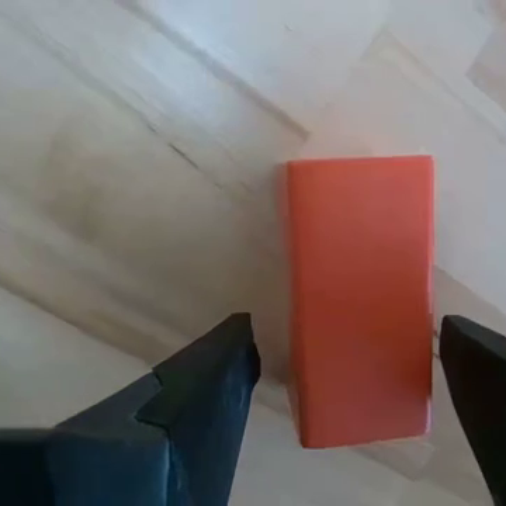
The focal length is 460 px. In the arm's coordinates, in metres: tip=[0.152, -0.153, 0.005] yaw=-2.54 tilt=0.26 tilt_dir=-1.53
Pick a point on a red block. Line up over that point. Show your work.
Red block: at (361, 297)
Spot straight below the gripper: (355, 331)
Error right in the picture ≈ -0.001 m
Error up in the picture ≈ 0.011 m
Picture right, in the arm's axes = (cos(yaw), sin(yaw)) = (cos(-2.54), sin(-2.54)) = (-0.824, -0.566)
Picture up, in the arm's axes = (-sin(yaw), cos(yaw)) = (0.566, -0.824)
Move = error right × picture right + error up × picture up = -0.001 × (-0.824, -0.566) + 0.011 × (0.566, -0.824) = (0.007, -0.008) m
Target = tip + move = (0.152, -0.153) + (0.007, -0.008) = (0.159, -0.161) m
Length of the move = √(0.007² + (-0.008)²) = 0.011 m
Already lined up (within 0.02 m)? 0.011 < 0.02, so yes
